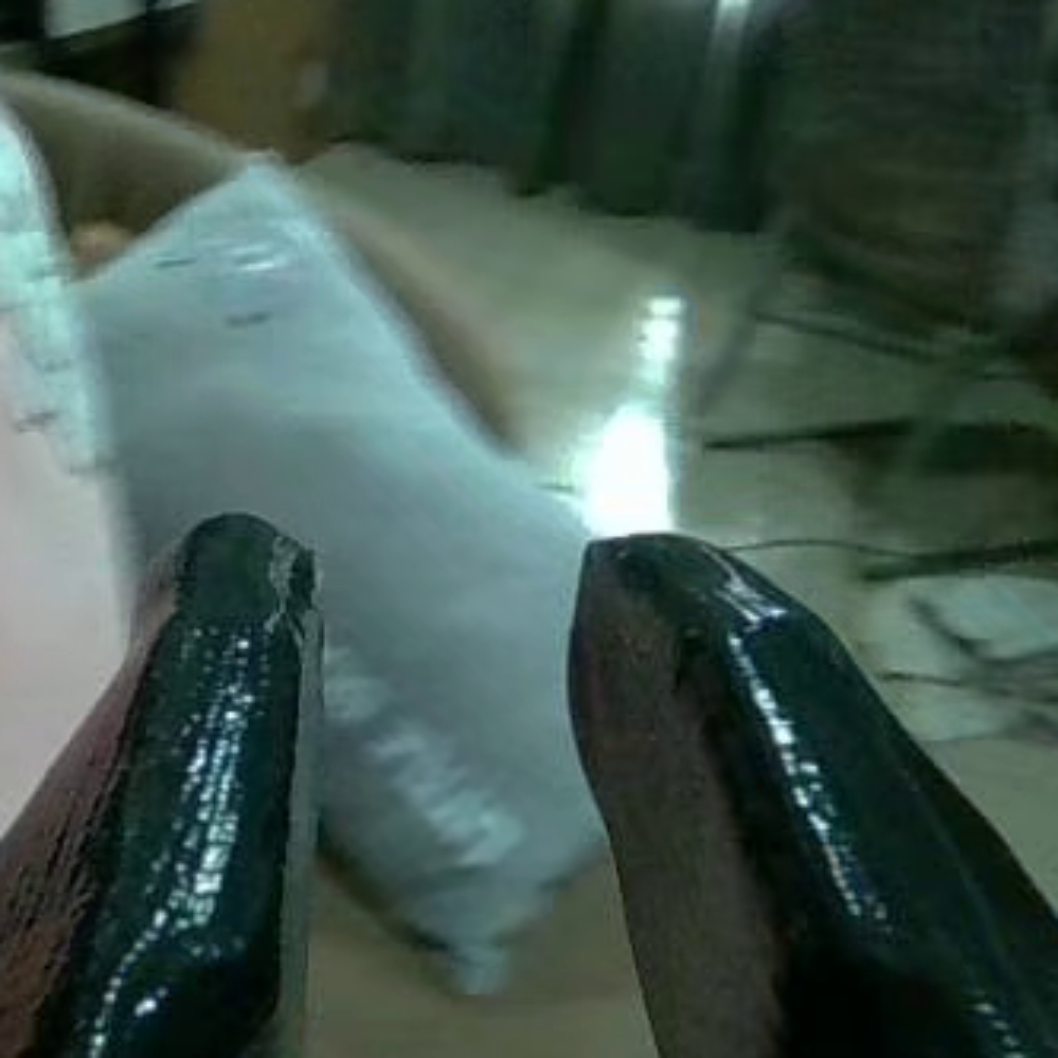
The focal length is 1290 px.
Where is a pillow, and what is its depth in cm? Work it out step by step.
Position in the image: (274, 392)
Edge pixels: (166, 222), (571, 871)
Span in pixels = √((571 − 166)² + (871 − 222)²) = 765 px
True span ≈ 38.6 cm
Distance = focal length × true span ÷ span in pixels = 1290 × 38.6 ÷ 765 = 65.1 cm
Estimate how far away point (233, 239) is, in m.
0.681
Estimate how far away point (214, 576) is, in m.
0.084
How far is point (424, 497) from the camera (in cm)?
60.5
